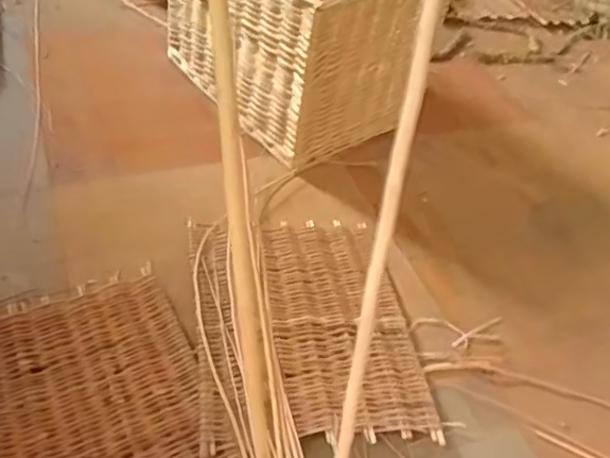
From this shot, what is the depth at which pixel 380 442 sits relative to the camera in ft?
2.91

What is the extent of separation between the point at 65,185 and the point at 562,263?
0.91 meters

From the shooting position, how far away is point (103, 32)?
1.53 metres

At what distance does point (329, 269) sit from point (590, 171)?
2.156 ft

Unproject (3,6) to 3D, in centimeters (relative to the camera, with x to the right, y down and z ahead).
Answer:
(-74.4, -54.7, 149.3)

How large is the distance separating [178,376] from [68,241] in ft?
1.10

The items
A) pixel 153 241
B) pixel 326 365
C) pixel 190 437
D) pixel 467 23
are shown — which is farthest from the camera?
pixel 467 23

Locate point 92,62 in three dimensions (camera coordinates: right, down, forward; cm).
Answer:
(-51.9, -40.7, 149.9)

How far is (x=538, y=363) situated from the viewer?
1075 mm

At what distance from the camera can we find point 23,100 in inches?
49.74

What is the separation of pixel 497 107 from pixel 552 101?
0.14 metres

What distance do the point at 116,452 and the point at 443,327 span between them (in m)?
0.54

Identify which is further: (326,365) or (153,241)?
(153,241)

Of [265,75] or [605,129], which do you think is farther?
[605,129]

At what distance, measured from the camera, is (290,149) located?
1238 millimetres

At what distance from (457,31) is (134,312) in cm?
121.2

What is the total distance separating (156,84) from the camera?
1.49 meters

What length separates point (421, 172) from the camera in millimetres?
1255

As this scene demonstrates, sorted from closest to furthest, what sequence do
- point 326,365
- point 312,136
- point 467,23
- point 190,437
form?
point 190,437
point 326,365
point 312,136
point 467,23

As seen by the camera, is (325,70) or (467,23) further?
(467,23)

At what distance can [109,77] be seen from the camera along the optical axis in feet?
4.92

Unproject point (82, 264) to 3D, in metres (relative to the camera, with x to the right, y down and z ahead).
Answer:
(-0.374, 0.058, 1.052)

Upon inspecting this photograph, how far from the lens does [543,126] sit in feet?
4.75
